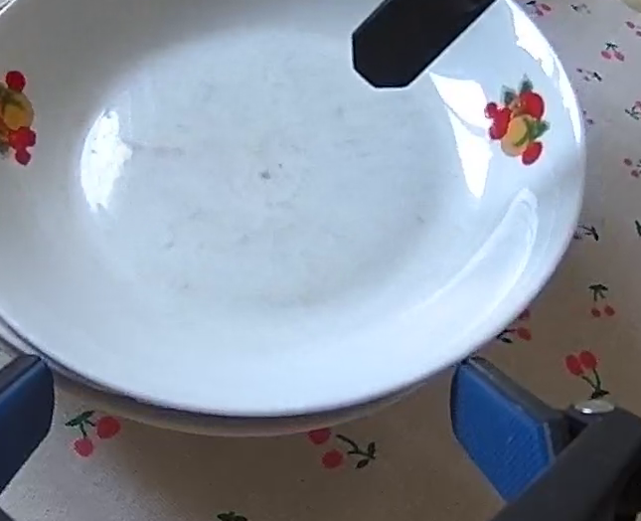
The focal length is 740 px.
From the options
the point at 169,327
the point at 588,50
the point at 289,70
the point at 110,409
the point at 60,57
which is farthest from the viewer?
the point at 588,50

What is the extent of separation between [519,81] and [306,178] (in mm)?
65

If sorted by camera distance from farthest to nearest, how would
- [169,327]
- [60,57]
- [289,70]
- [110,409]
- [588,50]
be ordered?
[588,50]
[289,70]
[60,57]
[169,327]
[110,409]

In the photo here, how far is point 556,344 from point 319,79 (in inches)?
4.45

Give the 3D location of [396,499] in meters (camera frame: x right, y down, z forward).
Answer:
(0.021, 0.064, 0.190)

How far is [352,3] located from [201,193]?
8.4 cm

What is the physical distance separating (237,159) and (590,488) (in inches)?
5.73

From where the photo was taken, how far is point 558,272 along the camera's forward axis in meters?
0.250

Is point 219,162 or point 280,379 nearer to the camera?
point 280,379

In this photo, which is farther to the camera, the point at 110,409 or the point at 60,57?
the point at 60,57

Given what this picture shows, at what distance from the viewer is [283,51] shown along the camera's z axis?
0.737ft

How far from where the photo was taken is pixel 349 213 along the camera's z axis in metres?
0.194

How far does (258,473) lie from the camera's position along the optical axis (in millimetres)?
186

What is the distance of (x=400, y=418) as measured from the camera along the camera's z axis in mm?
205

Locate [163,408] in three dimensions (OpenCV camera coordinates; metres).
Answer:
(-0.030, 0.029, 0.141)

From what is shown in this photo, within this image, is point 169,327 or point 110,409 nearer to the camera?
point 110,409

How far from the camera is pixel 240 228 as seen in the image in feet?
0.624

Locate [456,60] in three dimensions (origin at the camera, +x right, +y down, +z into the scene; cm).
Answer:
(4.2, -5.9, 21.4)

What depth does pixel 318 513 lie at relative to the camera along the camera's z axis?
0.183 m

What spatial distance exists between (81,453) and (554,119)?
0.148 metres

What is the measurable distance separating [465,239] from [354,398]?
0.057 meters

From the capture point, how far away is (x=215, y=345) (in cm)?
16.7

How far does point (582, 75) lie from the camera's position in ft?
1.075
